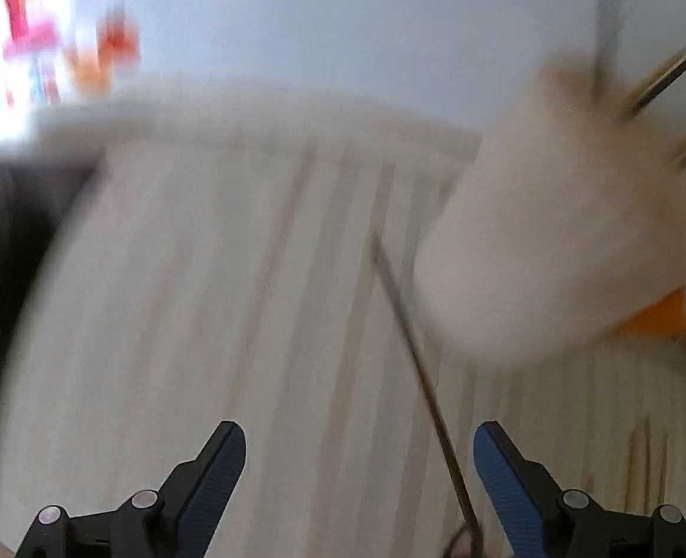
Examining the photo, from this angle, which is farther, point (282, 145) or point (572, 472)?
point (282, 145)

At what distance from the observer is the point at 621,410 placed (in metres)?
0.277

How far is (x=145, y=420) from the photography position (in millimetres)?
229

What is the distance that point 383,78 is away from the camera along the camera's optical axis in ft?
0.907

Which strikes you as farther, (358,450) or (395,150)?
(395,150)

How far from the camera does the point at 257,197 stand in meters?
0.316

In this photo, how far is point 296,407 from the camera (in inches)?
9.81

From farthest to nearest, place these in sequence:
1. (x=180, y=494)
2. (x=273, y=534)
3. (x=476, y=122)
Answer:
(x=476, y=122) > (x=273, y=534) > (x=180, y=494)

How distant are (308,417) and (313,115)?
0.265 m

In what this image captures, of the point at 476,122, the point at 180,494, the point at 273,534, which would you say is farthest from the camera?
the point at 476,122

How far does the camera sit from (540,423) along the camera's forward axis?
0.865 ft

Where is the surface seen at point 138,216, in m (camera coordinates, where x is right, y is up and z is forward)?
(-0.189, 0.063, 0.294)

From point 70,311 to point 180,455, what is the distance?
162mm

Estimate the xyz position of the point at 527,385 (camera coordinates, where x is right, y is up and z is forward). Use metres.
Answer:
(0.161, -0.090, 0.277)

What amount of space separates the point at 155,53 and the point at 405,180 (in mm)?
282

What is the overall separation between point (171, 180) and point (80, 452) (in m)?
0.255

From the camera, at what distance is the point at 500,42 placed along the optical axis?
21.9 cm

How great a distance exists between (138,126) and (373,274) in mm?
310

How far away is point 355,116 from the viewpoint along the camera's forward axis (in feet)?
1.031

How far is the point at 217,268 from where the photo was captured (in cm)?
28.6

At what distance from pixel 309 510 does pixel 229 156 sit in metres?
0.319

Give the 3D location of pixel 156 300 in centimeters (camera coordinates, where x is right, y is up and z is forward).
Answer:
(-15.3, -1.4, 26.9)

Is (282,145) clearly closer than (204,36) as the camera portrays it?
No
